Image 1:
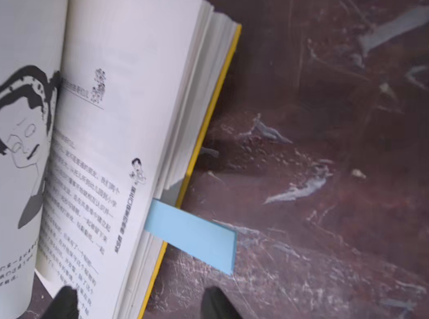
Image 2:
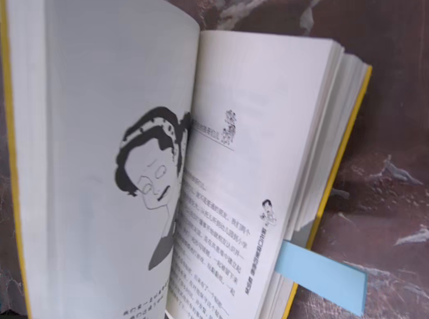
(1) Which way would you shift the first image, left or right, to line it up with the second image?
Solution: right
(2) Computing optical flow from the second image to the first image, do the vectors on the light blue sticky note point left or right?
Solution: left
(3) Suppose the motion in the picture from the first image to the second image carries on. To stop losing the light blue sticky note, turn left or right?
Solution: right
